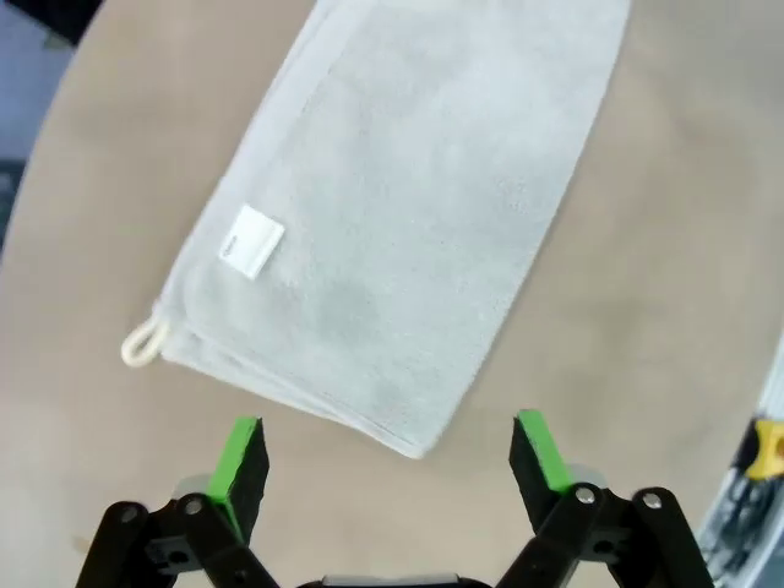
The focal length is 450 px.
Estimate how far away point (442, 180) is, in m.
0.233
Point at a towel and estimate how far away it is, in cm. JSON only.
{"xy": [349, 270], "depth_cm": 23.2}
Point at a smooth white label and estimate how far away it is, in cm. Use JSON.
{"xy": [254, 235], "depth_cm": 22.2}
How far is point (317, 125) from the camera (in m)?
0.220
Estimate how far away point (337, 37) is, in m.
0.215
